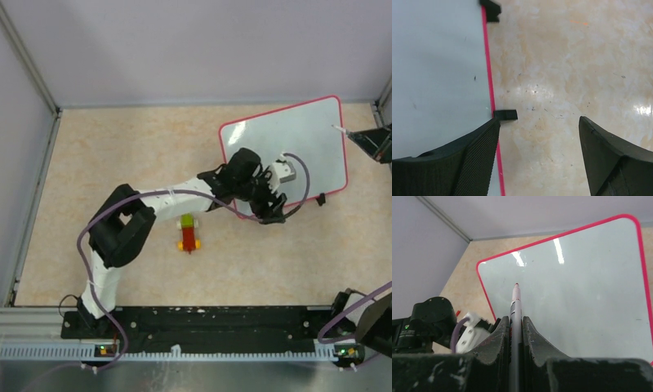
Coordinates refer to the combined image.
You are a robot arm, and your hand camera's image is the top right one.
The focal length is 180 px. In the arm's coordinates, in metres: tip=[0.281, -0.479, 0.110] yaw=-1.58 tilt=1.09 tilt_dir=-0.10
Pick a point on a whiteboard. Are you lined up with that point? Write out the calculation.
Whiteboard: at (420, 73)
Going straight down, the gripper lands at: (527, 127)
Offset right in the image ≈ -0.114 m
Offset up in the image ≈ 0.048 m
Image right, in the arm's axes = (cos(yaw), sin(yaw)) = (cos(-1.58), sin(-1.58)) = (-0.009, -1.000)
Image up, in the arm's axes = (-sin(yaw), cos(yaw)) = (1.000, -0.009)
Move = offset right × image right + offset up × image up = -0.114 × (-0.009, -1.000) + 0.048 × (1.000, -0.009) = (0.049, 0.114) m
New position = tip + move = (0.281, -0.479) + (0.049, 0.114) = (0.330, -0.365) m
Distance to move = √(0.049² + 0.114²) = 0.124 m
Lined up (within 0.02 m)? 0.124 ≥ 0.02, so no
